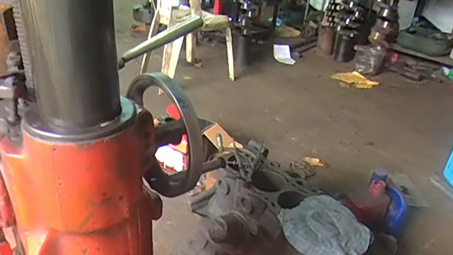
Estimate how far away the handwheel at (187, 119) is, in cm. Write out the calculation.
Edges: (153, 72), (181, 195)
Real size ~ 15.8 cm
Apparent size = sqrt((181 - 153)**2 + (195 - 72)**2) = 126 px
Focal length ~ 360 px
Depth = focal length * real size / apparent size = 360 * 15.8 / 126 = 45.1 cm
